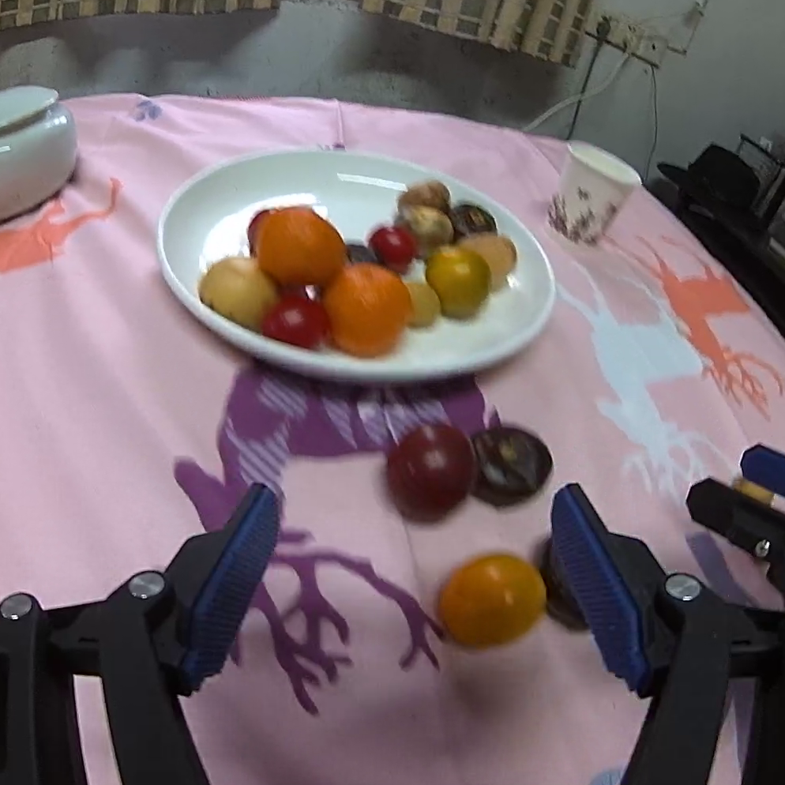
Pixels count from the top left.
Between the yellow-orange tomato near x=493, y=601 and the white plate near x=335, y=178, the more distant from the lens is the white plate.
In terms of distance to the camera, between the dark brown fruit near x=512, y=467 and the paper cup near x=591, y=194 the larger belongs to the paper cup.
A grasp on the dark red fruit near x=431, y=471 requires a jaw opening of about 3.7 cm.
